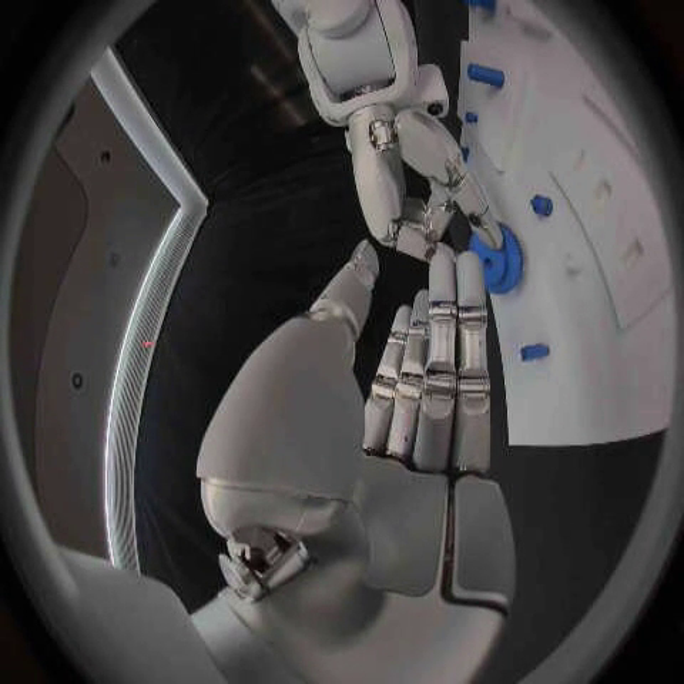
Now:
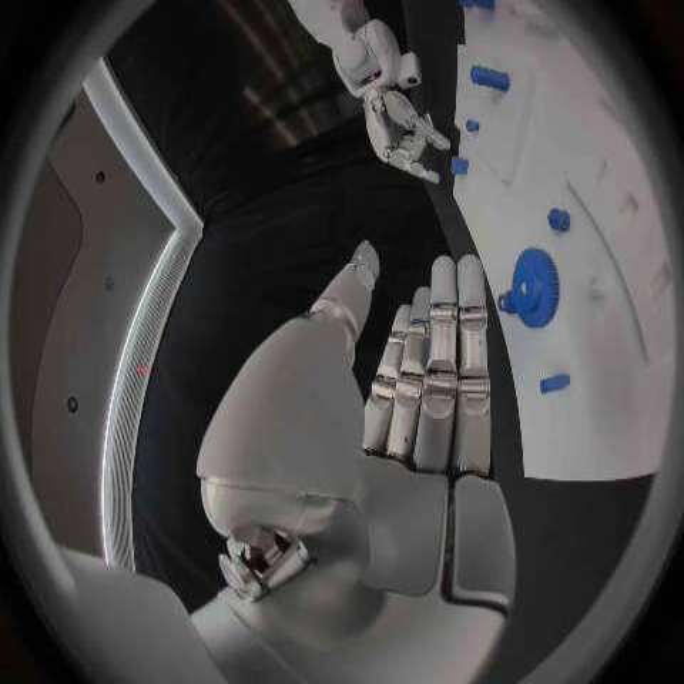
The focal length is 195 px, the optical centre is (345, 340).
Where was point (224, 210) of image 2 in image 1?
[229, 187]
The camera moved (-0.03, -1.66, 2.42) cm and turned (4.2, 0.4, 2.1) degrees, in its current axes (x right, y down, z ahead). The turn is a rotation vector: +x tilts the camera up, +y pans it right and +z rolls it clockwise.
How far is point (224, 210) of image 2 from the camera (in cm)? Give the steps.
Match in image 1: (229, 187)
Lens distortion: too large to triangulate
Depth by eye ≈ 132.2 cm
